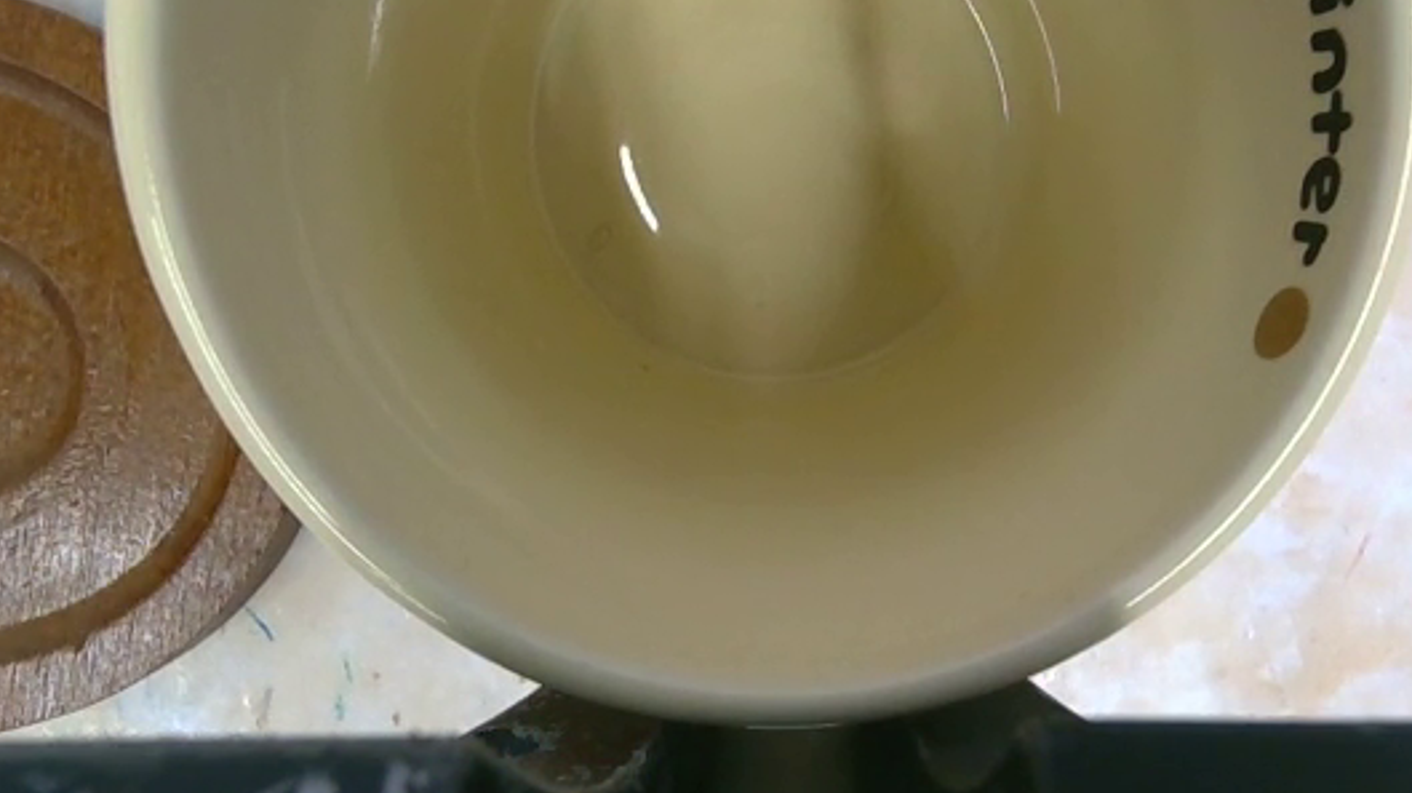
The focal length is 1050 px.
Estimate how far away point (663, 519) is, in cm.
9.9
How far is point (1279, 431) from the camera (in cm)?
7.7
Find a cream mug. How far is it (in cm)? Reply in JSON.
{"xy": [1143, 49], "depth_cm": 10.5}
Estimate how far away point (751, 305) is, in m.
0.149
